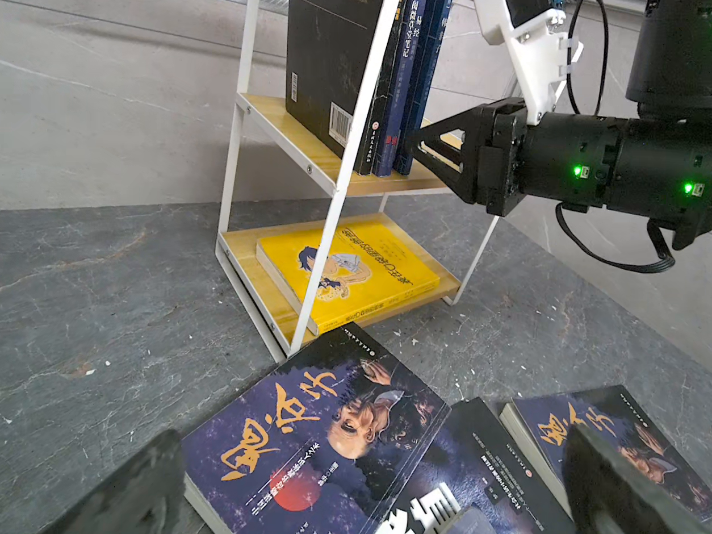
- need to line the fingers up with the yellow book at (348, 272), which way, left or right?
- Left
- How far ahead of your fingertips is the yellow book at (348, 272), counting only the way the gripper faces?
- Around 35.1 centimeters
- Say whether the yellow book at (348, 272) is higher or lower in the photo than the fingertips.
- Higher
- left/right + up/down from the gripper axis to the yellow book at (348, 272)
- 3.3 centimeters to the left and 16.4 centimeters down
